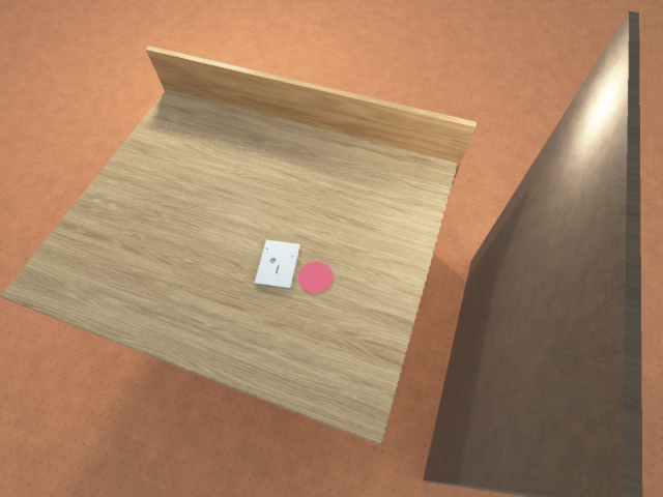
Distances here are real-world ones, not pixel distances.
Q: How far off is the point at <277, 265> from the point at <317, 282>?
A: 13 cm
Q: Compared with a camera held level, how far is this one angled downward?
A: 61 deg
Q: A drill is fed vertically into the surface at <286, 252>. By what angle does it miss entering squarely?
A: 1 deg
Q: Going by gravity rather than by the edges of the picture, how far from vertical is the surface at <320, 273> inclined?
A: 90 deg
